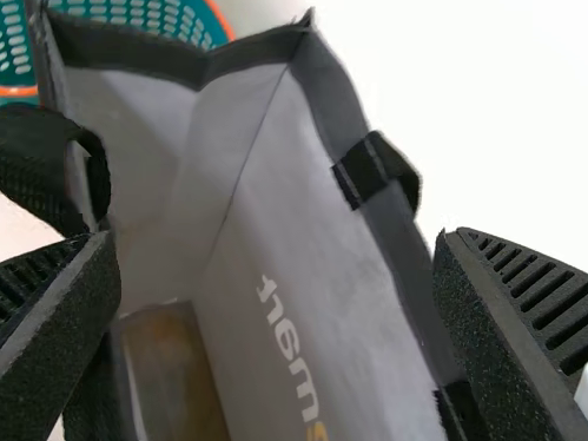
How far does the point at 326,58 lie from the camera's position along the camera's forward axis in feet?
0.718

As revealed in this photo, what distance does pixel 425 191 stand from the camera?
66.9cm

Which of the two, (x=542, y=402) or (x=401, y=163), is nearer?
(x=542, y=402)

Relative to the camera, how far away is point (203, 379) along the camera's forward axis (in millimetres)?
514

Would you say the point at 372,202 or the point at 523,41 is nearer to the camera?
the point at 372,202

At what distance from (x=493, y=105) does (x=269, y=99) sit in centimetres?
38.6

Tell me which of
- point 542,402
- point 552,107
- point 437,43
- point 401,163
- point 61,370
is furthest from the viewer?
point 437,43

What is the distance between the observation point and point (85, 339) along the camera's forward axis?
3.83 inches

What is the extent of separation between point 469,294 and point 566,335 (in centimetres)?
1.9

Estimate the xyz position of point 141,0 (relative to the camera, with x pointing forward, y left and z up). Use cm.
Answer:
(75.5, 24.9, 36.0)

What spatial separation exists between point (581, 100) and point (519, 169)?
103 mm

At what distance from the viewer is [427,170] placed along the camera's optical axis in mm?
656

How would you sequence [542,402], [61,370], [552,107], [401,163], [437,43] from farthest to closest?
[437,43]
[552,107]
[401,163]
[61,370]
[542,402]

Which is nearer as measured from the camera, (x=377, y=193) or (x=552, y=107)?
(x=377, y=193)

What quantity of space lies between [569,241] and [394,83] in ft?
1.043

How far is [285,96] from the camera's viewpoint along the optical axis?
0.826 ft

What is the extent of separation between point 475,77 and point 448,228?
0.692 feet

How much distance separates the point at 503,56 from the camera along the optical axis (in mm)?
516

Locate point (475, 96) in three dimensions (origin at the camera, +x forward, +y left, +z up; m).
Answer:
(0.560, -0.224, 0.153)

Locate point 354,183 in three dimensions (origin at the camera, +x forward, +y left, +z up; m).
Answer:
(0.218, -0.028, 0.017)

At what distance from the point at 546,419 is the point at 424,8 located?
0.621 metres

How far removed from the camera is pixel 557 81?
1.556 ft

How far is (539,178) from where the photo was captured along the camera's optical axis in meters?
0.519
